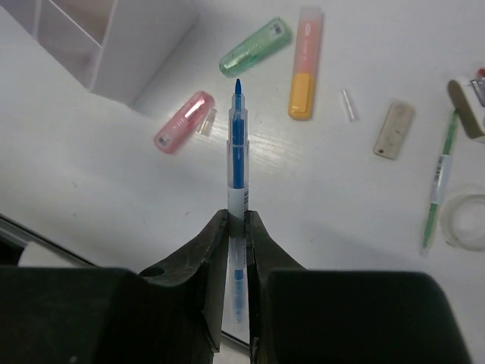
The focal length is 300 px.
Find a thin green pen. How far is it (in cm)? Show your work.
Position in the image: (443, 167)
Endpoints: (426, 251), (454, 110)
Span in the image = √((454 - 426)² + (251 - 110)²) = 144 px
True span ≈ 14.0 cm
Depth = focal length · true span / span in the image = 300 · 14.0 / 144 = 29.2 cm
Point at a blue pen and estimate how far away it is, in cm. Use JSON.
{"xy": [238, 144], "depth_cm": 13.0}
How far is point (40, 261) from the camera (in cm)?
39.4
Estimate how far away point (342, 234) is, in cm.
30.9
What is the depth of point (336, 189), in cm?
31.1
